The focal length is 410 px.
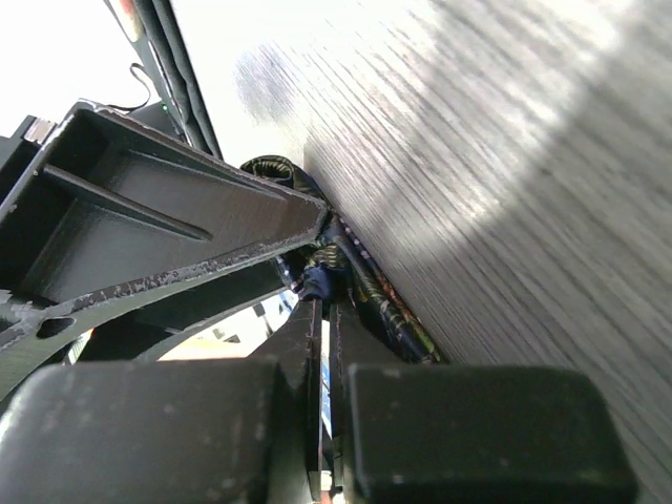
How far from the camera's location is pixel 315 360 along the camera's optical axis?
9.1 centimetres

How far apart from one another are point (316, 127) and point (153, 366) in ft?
0.313

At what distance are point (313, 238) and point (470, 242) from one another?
0.212 feet

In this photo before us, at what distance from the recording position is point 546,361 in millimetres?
70

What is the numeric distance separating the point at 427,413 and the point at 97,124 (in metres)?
0.139

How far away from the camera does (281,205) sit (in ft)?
0.428

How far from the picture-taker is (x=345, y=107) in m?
0.095

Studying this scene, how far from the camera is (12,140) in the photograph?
125 mm

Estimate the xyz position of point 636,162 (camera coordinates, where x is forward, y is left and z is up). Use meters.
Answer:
(0.041, -0.030, 0.009)

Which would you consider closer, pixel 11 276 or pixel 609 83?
pixel 609 83

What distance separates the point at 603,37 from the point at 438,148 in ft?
0.108

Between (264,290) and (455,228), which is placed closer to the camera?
(455,228)

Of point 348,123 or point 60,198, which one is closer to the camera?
point 348,123

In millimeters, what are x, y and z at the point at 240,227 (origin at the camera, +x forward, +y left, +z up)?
(127, 30, 7)

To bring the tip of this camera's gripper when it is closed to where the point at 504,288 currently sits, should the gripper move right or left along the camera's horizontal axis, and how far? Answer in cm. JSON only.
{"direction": "right", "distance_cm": 3.2}

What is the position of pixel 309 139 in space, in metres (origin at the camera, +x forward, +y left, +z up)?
(0.128, 0.009, 0.035)

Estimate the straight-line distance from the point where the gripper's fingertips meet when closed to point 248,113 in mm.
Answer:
97

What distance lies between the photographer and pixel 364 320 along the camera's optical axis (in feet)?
0.415

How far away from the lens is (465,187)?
6.8 cm

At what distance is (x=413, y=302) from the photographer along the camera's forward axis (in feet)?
0.368

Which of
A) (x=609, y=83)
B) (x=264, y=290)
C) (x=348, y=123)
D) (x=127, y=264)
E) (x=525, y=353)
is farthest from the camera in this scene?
(x=264, y=290)

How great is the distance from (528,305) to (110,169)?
0.129 meters

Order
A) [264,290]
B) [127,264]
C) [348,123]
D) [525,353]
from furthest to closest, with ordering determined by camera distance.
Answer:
[264,290] → [127,264] → [348,123] → [525,353]

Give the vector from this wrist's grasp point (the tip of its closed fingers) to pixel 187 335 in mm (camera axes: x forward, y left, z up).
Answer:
(13, 57, -15)

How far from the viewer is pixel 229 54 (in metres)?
0.169

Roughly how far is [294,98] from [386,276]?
0.197 ft

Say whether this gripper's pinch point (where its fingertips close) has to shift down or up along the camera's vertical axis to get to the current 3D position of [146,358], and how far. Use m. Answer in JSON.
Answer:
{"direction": "down", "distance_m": 0.024}
